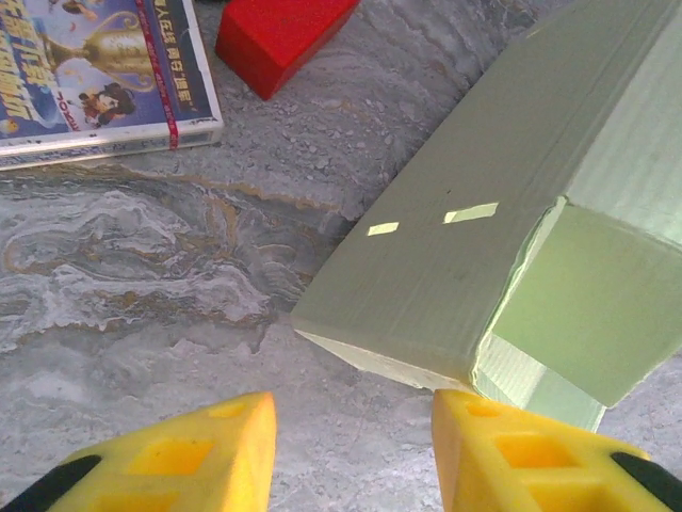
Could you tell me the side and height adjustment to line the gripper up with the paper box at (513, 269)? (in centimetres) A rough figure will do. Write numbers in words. three centimetres to the right, three centimetres up
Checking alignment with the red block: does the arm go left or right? left
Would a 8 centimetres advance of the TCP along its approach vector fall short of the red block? yes
